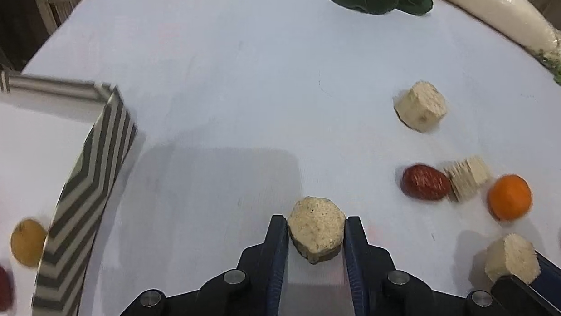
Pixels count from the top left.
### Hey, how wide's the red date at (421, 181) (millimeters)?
approximately 19 millimeters

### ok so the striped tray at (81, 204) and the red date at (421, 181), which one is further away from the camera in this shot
the red date

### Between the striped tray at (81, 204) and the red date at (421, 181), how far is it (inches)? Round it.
approximately 7 inches

